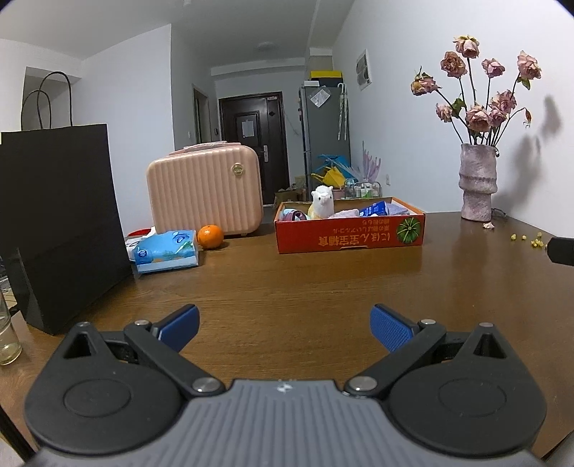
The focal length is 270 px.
Q: For point (x=153, y=43) and point (x=252, y=295), whose distance to the camera is larger?
A: point (x=153, y=43)
Q: Verify: point (x=238, y=458) has smaller depth from the camera than point (x=320, y=313).
A: yes
Q: I'm checking: point (x=363, y=45) further than 2.8m from the camera?
A: no
Q: By what amount is point (x=276, y=126) deeper than point (x=328, y=147)?
A: roughly 1.55m
Q: Say how far point (x=363, y=45) is from point (x=153, y=43).
A: roughly 2.30m
